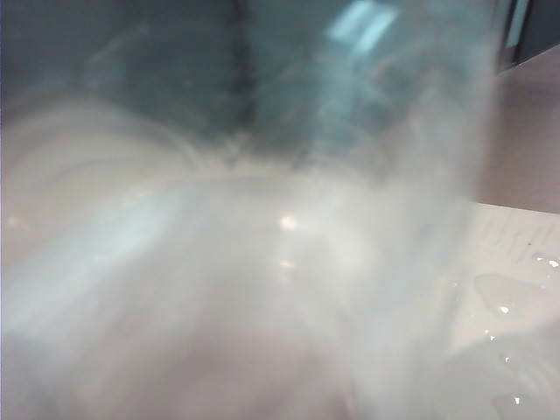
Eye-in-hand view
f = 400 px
Input: How far from pixel (x=446, y=299) is pixel (x=450, y=306)? Answer in inches.
Output: 0.2
Input: Pixel (x=446, y=299) closer than 20 inches to the lens? Write 1 for yes and 0 for no.
Output: 1
Input: Find the depth of pixel (x=487, y=238). Answer in inches.
Output: 11.4
Input: distance camera pixel (x=490, y=362)
Answer in inches.
Output: 7.7
Input: What depth does the camera see pixel (x=451, y=310) at? Answer in inches.
Output: 9.0
Input: What distance is pixel (x=425, y=297) from the camera at? Answer in inches.
Output: 9.3
Input: how far away is pixel (x=530, y=318) from the camera in this shot
Answer in inches.
Output: 8.7
